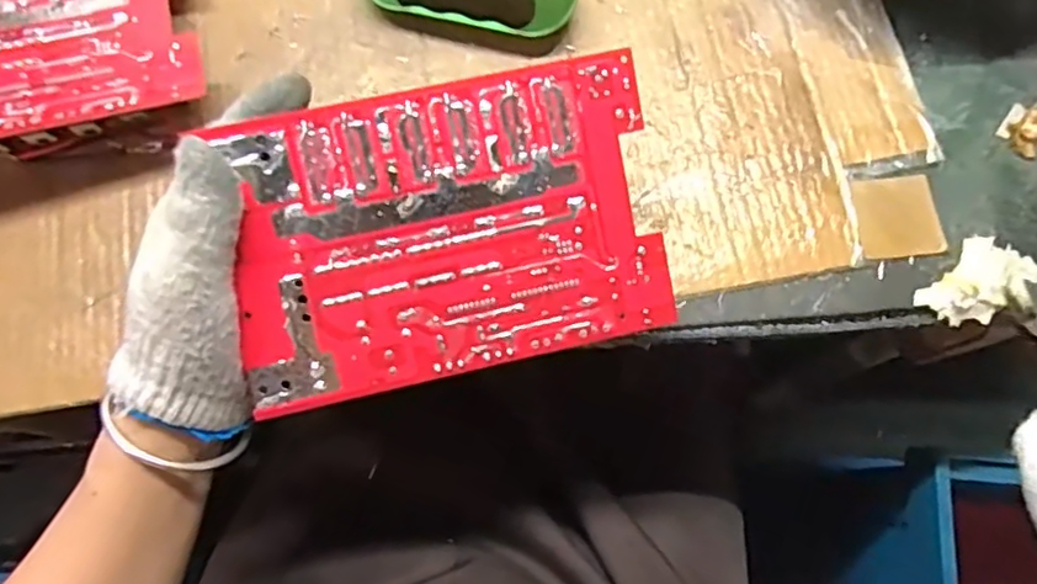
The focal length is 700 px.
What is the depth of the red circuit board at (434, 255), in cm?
31.8
